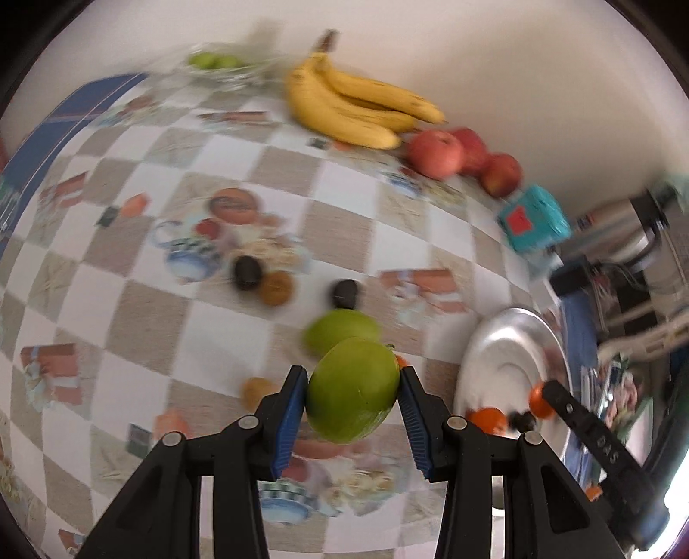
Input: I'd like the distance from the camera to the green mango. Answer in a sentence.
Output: The green mango has a depth from the camera of 9.7cm.
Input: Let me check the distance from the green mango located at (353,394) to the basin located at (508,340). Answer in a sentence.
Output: Measured point to point, the green mango and the basin are 25.1cm apart.
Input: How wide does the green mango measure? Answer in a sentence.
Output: The span of the green mango from edge to edge is 3.6cm.
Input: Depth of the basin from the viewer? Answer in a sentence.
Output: The depth of the basin is 26.7cm.
